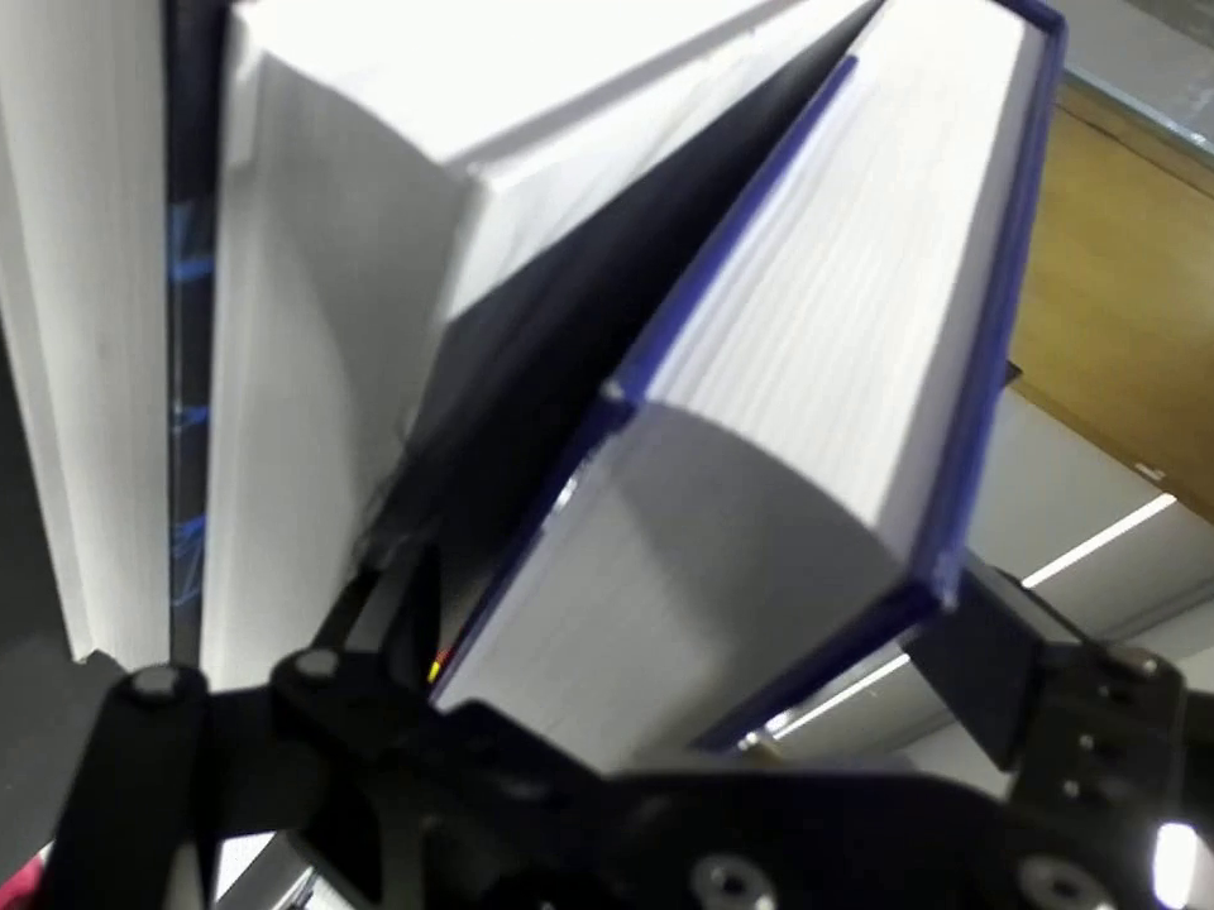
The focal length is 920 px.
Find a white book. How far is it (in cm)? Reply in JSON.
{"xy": [445, 124], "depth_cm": 9.6}
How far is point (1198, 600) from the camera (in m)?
3.341
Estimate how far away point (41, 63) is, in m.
0.121
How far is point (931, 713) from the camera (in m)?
4.236
